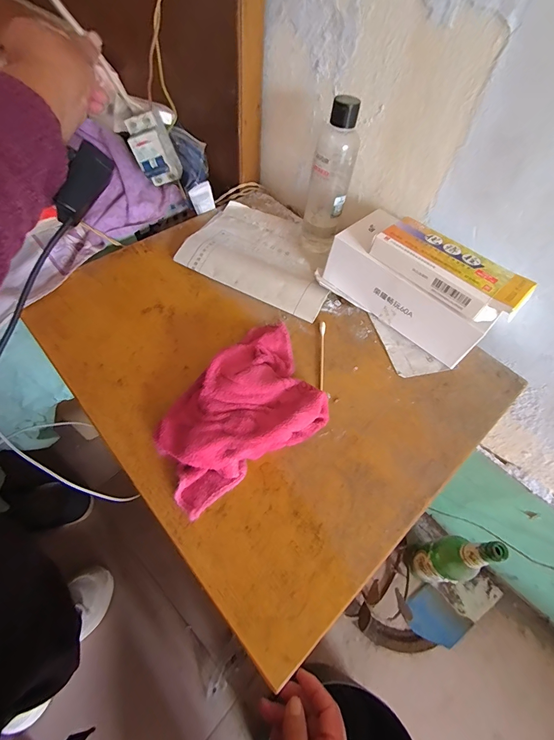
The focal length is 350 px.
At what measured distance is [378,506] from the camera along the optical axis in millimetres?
292

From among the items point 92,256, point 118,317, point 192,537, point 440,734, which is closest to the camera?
point 192,537

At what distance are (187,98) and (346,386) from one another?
431 millimetres

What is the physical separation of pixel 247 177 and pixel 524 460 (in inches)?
22.39

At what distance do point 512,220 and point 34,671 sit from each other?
2.750ft

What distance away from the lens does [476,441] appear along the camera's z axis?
1.085 feet

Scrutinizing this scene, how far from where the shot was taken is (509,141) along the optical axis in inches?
11.61

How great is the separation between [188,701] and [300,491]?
1.983ft

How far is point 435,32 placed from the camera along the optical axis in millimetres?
290

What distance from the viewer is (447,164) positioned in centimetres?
34.0

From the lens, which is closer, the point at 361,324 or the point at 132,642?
the point at 361,324

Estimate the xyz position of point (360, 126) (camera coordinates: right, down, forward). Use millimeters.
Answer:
(90, -263, 375)

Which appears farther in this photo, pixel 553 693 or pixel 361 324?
pixel 553 693

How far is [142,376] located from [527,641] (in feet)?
2.887

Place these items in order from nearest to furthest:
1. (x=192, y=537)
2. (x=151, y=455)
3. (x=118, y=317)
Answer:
(x=192, y=537)
(x=151, y=455)
(x=118, y=317)

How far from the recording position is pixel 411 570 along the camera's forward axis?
720mm

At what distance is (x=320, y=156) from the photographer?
36.4 centimetres

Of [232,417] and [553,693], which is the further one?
[553,693]

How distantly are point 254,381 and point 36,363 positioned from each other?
323 mm

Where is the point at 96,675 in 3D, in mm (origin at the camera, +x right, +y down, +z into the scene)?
(-327, 553, 628)

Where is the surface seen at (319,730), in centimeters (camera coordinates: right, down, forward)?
(3.9, 33.3, 32.1)

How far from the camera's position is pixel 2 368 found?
414 mm

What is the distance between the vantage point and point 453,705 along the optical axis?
64.0 centimetres
